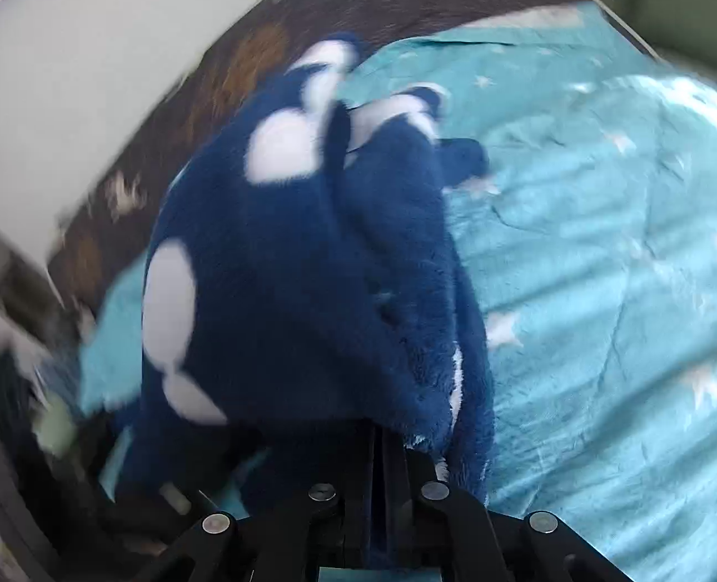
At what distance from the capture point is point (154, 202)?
0.86 meters

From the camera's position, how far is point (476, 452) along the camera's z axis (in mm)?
102

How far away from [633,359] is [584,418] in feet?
0.10

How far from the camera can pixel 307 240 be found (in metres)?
0.10

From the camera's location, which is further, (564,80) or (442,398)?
(564,80)

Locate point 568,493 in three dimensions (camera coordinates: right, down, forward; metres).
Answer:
(0.068, 0.064, 0.081)

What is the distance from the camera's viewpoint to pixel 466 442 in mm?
103

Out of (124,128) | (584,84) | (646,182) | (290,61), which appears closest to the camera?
(646,182)

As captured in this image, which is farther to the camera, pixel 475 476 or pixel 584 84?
pixel 584 84

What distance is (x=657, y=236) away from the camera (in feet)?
0.41

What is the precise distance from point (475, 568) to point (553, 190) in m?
0.21

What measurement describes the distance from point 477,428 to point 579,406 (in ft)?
0.13

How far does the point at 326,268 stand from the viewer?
0.10 m

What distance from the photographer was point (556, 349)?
0.12 meters

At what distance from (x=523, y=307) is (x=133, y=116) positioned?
52.50 inches

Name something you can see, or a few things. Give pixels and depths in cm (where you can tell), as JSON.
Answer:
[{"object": "turquoise star-print blanket", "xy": [632, 309], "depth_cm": 11.0}, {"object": "white wall", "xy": [76, 59]}]

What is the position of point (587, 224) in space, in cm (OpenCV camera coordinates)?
(12.0, -4.0, 15.1)

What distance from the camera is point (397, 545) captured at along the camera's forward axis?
0.06 meters
